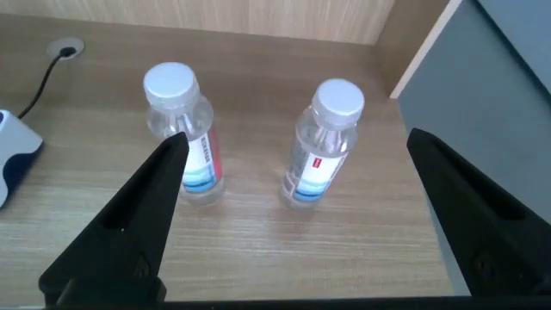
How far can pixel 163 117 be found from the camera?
0.766 ft

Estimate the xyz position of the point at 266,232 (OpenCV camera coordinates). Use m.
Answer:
(-0.010, 0.100, 0.359)

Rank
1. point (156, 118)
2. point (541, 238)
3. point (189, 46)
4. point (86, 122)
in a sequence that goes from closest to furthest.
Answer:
point (541, 238), point (156, 118), point (86, 122), point (189, 46)

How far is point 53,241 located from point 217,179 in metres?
0.20

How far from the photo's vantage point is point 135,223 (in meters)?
0.08

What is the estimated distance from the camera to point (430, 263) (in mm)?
355

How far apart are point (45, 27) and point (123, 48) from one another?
0.15 m

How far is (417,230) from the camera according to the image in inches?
14.80

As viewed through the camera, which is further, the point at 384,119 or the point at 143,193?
the point at 384,119

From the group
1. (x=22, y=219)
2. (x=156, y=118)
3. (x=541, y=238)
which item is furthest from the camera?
(x=22, y=219)

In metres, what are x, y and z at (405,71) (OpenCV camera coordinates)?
(0.213, -0.135, 0.457)

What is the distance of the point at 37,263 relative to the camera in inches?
12.13

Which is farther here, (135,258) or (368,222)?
(368,222)

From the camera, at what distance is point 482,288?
3.08 inches

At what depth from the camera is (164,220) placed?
3.80 inches

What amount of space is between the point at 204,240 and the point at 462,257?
30.5 centimetres

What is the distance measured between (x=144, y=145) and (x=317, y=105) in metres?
0.28

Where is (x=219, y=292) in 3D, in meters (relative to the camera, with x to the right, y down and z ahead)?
(-0.063, 0.157, 0.316)

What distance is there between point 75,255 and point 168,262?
28.9 cm

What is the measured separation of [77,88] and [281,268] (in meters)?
0.40

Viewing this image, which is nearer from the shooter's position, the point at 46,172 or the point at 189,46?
the point at 46,172

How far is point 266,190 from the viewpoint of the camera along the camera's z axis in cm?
38.9

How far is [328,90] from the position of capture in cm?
22.3
